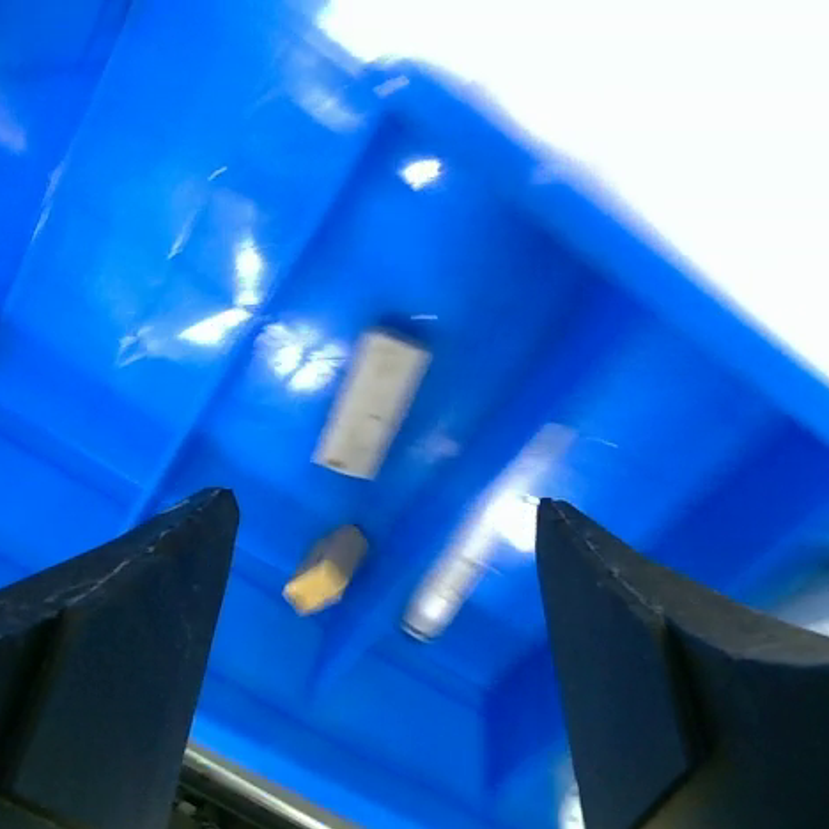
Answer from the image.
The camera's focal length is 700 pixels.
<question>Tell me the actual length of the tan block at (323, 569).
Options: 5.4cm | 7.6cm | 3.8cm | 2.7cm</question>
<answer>3.8cm</answer>
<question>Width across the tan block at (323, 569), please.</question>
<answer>1.9cm.</answer>
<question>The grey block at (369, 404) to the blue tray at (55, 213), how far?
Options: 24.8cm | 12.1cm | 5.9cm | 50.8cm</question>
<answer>12.1cm</answer>
